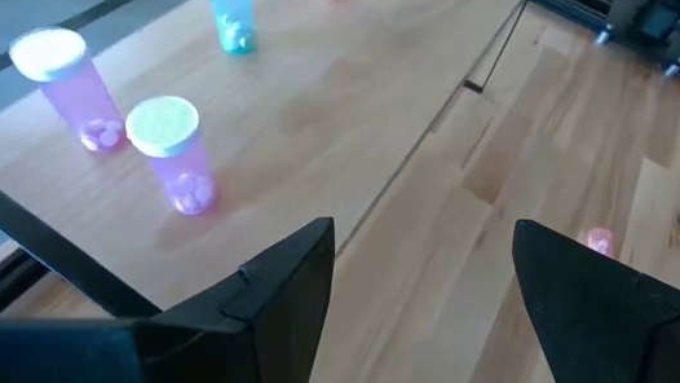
Q1. How far apart are the jaw tips and the pink medicine bottle at 163,119? Use m. Answer in a sentence.
A1. I estimate 0.122 m.

